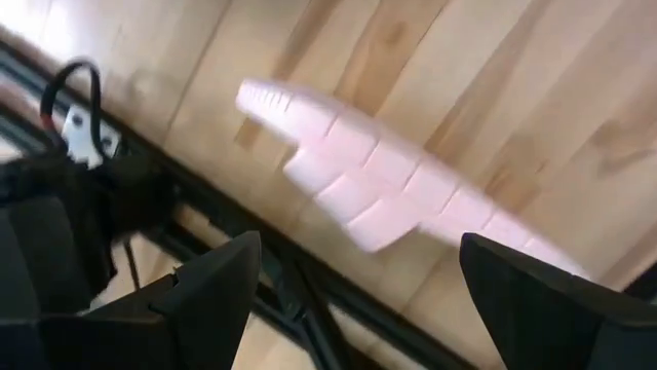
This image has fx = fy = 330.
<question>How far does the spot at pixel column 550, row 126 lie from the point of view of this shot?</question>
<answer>246 mm</answer>
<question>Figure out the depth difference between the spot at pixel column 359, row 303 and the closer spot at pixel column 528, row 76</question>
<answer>52 mm</answer>
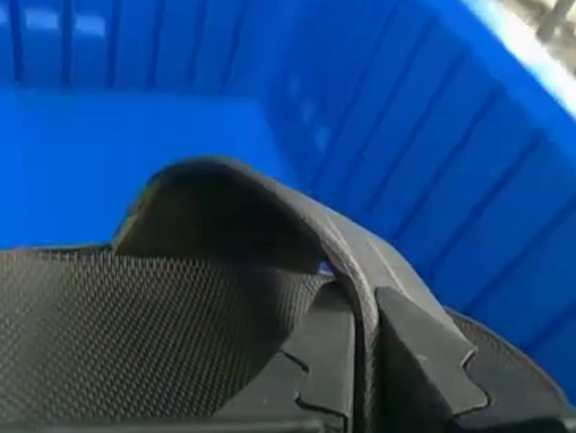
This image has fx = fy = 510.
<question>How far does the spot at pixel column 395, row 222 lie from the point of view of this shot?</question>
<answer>301 mm</answer>
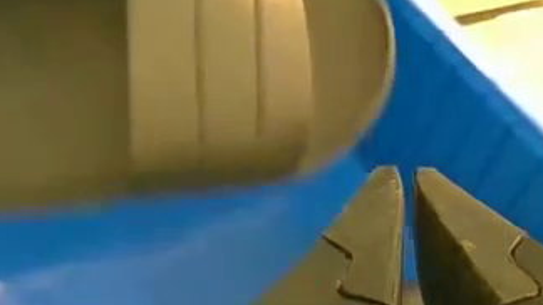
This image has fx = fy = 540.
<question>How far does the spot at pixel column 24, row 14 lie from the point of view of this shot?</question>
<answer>207 mm</answer>
